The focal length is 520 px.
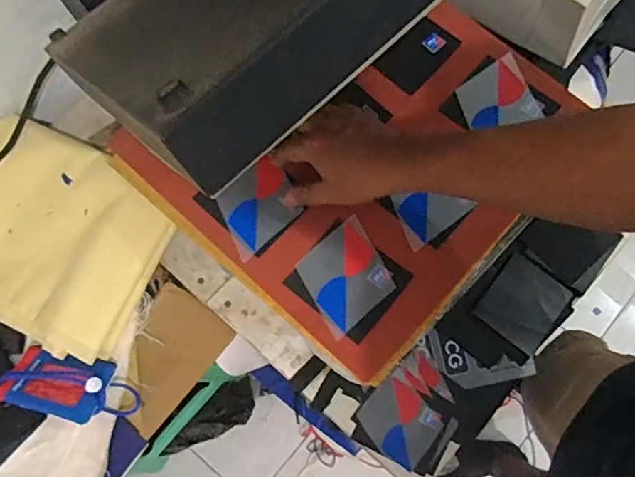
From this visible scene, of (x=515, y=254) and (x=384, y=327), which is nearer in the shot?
(x=384, y=327)

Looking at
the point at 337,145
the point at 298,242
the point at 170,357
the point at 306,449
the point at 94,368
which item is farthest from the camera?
the point at 306,449

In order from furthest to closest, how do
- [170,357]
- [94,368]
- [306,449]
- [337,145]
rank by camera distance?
[306,449] > [170,357] > [94,368] > [337,145]

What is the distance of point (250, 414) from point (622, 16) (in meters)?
1.037

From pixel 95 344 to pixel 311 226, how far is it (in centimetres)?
29.9

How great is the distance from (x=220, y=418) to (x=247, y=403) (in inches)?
2.72

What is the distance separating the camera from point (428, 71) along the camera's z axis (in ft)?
1.915

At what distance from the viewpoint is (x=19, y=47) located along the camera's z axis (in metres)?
0.677

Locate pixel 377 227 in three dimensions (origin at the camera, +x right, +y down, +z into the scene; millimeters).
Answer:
(63, -10, 533)

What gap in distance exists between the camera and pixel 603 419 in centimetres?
48.8

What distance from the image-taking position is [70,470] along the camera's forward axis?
595 millimetres

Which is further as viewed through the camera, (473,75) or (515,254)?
(515,254)

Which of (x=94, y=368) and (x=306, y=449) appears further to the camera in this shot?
(x=306, y=449)

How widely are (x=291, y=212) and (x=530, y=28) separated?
389 mm

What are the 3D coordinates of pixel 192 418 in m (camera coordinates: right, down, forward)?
(-0.280, 0.408, 1.154)

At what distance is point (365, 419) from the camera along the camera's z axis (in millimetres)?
613

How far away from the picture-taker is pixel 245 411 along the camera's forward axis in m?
1.176

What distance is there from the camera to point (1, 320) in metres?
0.674

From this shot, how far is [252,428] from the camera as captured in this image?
3.866 ft

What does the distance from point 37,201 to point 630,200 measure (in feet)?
2.208

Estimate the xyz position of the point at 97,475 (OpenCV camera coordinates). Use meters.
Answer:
(-0.254, 0.276, 0.593)

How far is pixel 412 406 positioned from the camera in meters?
0.615

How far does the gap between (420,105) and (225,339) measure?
40.8 centimetres
